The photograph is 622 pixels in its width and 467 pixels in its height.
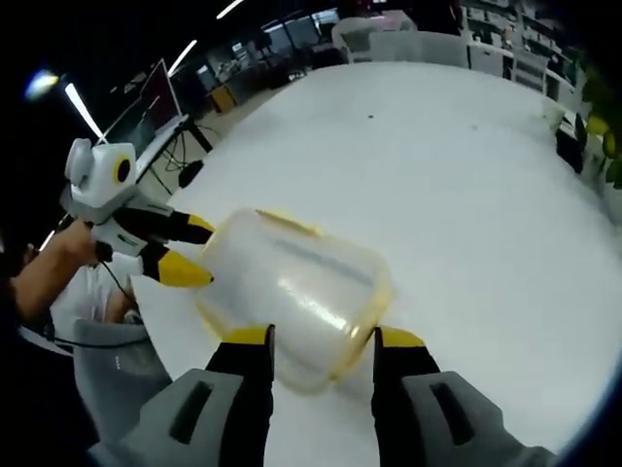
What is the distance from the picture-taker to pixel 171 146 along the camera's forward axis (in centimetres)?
72.9

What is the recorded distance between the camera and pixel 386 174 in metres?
0.261

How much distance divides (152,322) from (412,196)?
482 mm

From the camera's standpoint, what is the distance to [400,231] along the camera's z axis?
212 millimetres

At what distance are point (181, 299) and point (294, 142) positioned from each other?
359 millimetres

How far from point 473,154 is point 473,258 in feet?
0.588

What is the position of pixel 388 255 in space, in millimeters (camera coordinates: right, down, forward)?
(71, 19, 203)

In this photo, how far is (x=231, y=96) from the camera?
12.088 feet

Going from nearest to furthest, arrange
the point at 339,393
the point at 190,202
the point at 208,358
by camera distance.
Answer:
the point at 339,393, the point at 208,358, the point at 190,202

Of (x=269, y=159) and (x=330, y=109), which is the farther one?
(x=330, y=109)

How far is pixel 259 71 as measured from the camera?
3.504 metres

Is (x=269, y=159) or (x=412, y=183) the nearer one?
(x=412, y=183)

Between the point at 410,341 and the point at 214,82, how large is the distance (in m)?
6.073

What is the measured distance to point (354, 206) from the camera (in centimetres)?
24.9

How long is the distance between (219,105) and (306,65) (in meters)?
2.283

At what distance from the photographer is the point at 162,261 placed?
0.425 ft

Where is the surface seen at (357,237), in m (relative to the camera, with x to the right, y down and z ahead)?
(0.042, 0.001, 0.226)

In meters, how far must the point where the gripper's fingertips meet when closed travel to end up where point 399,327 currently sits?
0.076

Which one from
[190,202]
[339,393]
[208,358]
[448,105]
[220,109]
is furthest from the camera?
[220,109]

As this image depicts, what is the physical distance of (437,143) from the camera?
0.263m

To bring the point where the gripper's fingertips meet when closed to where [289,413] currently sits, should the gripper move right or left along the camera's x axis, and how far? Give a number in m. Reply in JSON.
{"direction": "left", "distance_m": 0.041}

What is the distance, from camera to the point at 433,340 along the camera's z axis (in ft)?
0.477

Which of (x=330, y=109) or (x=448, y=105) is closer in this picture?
(x=448, y=105)

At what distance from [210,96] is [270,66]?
5.574 feet

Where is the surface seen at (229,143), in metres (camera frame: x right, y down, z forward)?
(-0.266, -0.278, 0.527)

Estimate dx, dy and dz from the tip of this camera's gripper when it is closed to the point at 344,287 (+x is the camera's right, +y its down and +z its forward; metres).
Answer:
(0.010, -0.013, 0.041)

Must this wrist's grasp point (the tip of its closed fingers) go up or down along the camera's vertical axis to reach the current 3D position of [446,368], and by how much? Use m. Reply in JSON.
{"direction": "down", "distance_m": 0.060}
